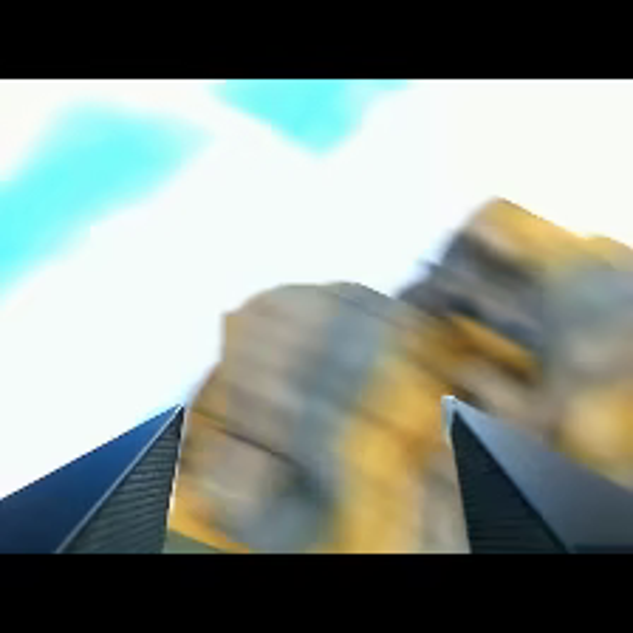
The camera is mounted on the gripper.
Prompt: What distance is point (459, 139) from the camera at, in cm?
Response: About 39.0 cm.

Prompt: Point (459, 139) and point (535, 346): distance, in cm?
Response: About 12.6 cm.

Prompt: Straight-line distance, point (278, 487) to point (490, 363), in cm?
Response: About 13.4 cm.

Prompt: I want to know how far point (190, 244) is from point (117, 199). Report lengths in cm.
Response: About 4.5 cm.

